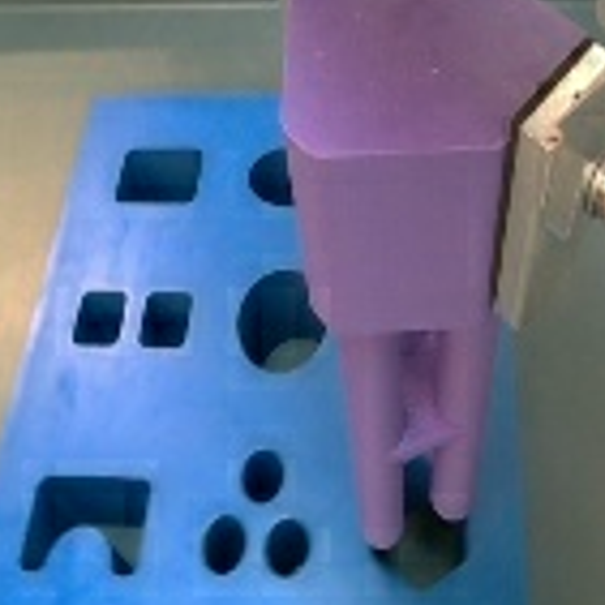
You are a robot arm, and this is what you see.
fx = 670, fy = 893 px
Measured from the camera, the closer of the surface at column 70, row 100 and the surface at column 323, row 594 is the surface at column 323, row 594.
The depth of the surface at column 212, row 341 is 12.5 inches.
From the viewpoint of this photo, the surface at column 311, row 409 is 11.7 inches away.
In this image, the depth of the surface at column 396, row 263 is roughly 4.9 inches.
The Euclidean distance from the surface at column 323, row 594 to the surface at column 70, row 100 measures 12.8 inches.
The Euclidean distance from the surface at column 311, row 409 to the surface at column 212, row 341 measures 2.1 inches.
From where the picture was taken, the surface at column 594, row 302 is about 14.0 inches away.
